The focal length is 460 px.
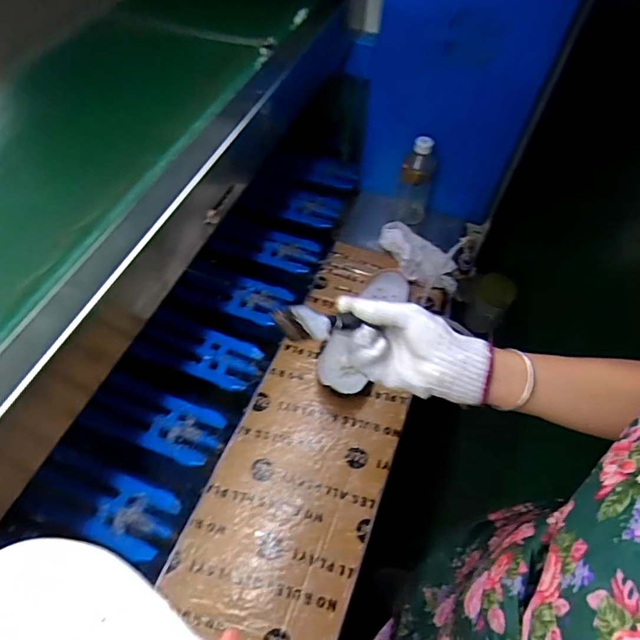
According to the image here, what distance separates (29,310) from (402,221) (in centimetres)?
68.1

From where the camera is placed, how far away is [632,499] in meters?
0.25

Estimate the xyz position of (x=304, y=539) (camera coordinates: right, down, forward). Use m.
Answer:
(-0.020, 0.290, 0.615)

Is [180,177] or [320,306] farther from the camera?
[320,306]

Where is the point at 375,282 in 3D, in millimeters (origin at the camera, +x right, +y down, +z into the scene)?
(96, -64, 801)

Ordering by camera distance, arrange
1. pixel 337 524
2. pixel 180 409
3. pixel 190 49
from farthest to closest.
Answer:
pixel 180 409 → pixel 337 524 → pixel 190 49

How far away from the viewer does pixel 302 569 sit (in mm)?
596

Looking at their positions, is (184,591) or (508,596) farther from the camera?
(184,591)

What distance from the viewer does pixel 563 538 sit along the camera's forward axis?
0.29 m

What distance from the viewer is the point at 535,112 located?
0.79 m

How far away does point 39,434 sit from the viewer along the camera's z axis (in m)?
0.66

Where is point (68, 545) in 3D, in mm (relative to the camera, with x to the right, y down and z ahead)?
(-138, 124, 255)

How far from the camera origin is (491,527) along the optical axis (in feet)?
2.04

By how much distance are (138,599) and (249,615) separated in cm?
39.0

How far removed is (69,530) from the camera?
0.62 metres

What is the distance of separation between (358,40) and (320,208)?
0.34 m

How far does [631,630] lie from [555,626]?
5.0cm

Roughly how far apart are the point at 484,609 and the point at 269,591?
30.0 centimetres

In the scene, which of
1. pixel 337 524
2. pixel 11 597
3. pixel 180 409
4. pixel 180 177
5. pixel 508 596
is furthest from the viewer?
pixel 180 409

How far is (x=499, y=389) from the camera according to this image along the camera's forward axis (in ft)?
1.46

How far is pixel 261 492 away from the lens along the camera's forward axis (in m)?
0.65

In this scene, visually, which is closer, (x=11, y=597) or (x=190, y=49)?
(x=11, y=597)

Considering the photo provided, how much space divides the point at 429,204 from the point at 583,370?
0.53 metres
